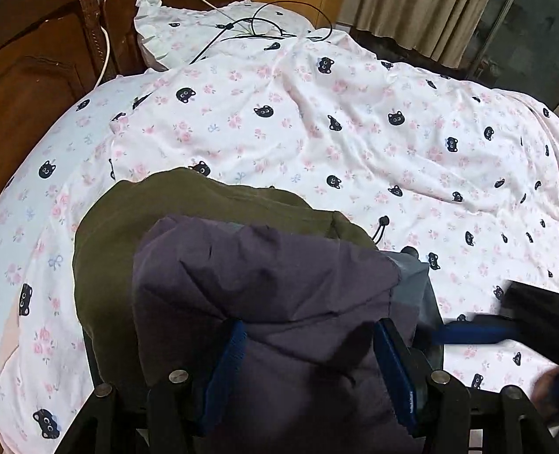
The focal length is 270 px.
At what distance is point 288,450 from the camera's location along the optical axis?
0.286ft

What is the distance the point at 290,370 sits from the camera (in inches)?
4.35

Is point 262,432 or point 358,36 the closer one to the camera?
point 262,432

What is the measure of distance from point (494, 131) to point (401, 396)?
606 millimetres

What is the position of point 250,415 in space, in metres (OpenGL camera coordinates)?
(-0.015, -0.080, -0.095)

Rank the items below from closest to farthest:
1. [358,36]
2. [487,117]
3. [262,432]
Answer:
1. [262,432]
2. [487,117]
3. [358,36]

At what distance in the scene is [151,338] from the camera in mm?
103

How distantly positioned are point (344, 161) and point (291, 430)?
400 millimetres

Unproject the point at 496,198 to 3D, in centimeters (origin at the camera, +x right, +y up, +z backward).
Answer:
(46.8, 7.8, -45.0)

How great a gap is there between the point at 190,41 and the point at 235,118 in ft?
0.757

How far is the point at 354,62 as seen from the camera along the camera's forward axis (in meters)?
0.383

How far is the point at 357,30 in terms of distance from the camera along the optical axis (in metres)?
1.264

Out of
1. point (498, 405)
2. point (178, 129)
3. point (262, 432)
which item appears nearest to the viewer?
point (498, 405)

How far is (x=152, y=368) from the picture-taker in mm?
98

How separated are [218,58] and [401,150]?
13.70 inches

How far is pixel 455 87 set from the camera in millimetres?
413

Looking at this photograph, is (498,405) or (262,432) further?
(262,432)

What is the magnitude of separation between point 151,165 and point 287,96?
232mm

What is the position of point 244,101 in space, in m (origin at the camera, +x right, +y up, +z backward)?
(-0.057, 0.195, -0.383)

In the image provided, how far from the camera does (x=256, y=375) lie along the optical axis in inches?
4.14

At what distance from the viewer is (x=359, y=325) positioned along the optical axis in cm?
12.1

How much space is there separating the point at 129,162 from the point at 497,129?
0.679 m

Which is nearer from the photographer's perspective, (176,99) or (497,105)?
(176,99)
